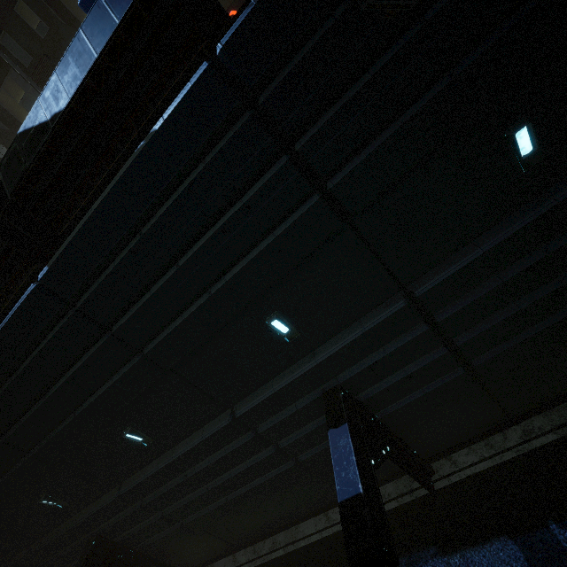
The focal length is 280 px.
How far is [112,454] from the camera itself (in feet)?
30.8

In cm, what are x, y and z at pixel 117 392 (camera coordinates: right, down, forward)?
(-458, 299, 781)

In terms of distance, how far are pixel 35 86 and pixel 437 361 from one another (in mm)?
19116

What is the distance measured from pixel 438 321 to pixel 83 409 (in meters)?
9.91

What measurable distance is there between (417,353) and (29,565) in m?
19.0

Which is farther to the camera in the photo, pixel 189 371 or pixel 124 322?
pixel 189 371

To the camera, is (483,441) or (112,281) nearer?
(112,281)

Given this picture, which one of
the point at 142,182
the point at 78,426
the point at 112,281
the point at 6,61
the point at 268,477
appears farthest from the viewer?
the point at 6,61

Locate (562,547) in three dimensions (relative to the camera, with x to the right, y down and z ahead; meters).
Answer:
(6.24, 5.92, 6.35)

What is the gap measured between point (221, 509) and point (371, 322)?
9.40m

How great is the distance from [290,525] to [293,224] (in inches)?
477

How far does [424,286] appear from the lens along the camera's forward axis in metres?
6.39

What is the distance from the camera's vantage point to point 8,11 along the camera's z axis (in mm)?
11758

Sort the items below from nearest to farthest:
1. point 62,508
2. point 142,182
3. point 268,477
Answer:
point 142,182 < point 268,477 < point 62,508

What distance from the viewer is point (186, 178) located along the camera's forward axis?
5520 mm

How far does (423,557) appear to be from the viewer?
784 centimetres

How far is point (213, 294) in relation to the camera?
6.43 metres

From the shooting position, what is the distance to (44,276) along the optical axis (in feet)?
20.5

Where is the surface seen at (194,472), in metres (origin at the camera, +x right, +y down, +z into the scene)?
(-2.98, 6.33, 9.49)

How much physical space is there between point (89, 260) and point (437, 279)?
7.58 metres

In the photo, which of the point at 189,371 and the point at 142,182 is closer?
the point at 142,182

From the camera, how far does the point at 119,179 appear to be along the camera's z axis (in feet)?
17.5

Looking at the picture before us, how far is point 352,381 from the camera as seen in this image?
24.9 ft
